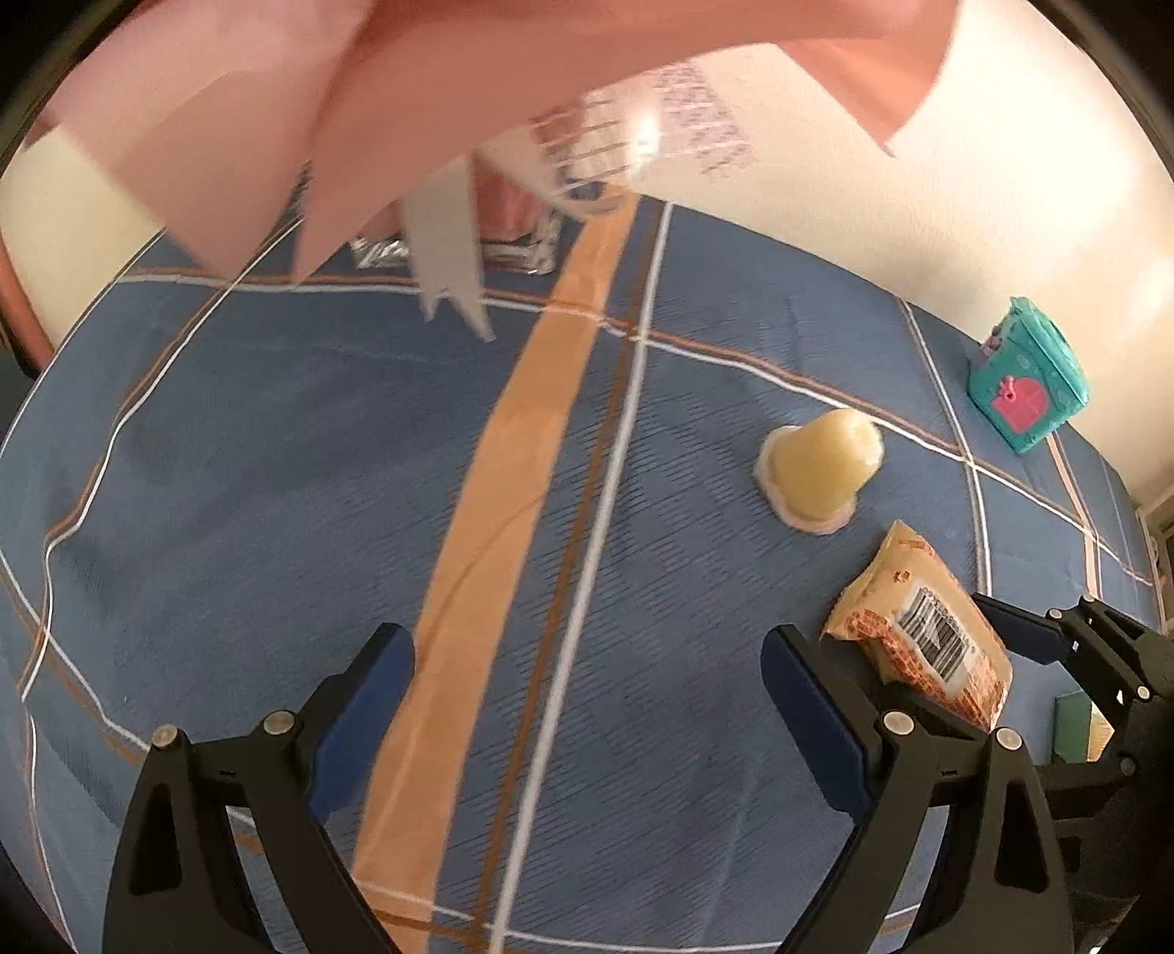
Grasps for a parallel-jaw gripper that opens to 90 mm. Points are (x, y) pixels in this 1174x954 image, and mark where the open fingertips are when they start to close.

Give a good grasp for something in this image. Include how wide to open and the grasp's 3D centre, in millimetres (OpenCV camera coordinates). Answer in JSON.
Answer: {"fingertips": [[762, 418], [858, 529]], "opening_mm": 57, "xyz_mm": [86, -12, 156]}

